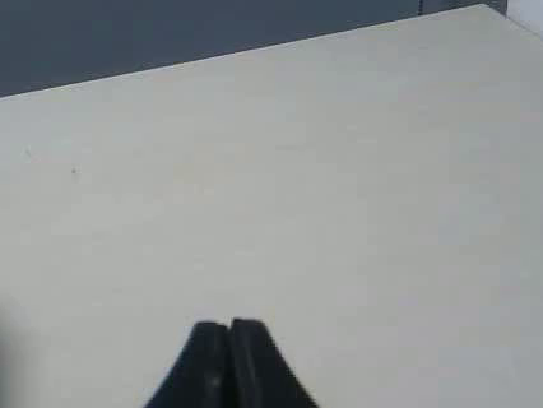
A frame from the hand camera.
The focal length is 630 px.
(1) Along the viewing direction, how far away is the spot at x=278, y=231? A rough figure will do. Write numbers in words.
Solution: forty-two centimetres
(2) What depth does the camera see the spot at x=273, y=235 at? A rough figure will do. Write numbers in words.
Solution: forty-two centimetres
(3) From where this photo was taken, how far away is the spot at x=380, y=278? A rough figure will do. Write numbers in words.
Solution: thirty-eight centimetres
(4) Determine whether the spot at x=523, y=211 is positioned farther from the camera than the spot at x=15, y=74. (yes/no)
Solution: no
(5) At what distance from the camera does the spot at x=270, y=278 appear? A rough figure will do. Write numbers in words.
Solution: thirty-eight centimetres
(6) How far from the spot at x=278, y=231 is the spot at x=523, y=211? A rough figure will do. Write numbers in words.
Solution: sixteen centimetres
